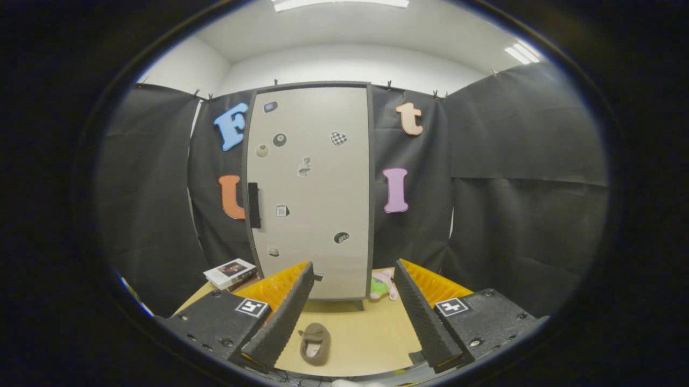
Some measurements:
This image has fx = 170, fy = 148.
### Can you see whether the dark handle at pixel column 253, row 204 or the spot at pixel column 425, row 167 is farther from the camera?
the spot at pixel column 425, row 167

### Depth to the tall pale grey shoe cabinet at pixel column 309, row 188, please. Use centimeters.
47.1cm

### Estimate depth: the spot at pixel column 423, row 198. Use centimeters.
104.8cm

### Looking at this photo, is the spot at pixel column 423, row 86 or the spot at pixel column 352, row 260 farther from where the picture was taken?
the spot at pixel column 423, row 86

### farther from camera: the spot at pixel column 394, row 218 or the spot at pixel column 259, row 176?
the spot at pixel column 394, row 218

